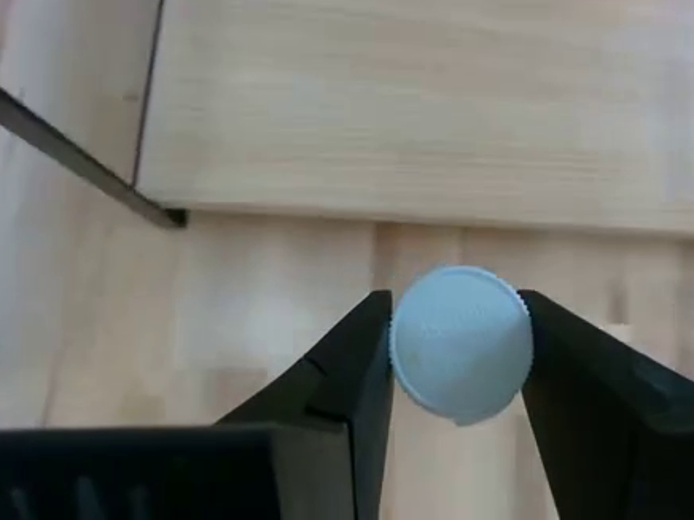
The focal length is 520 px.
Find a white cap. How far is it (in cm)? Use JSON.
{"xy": [460, 339], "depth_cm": 9.2}
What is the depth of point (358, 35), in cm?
22.4
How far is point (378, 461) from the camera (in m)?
0.083
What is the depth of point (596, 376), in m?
0.070
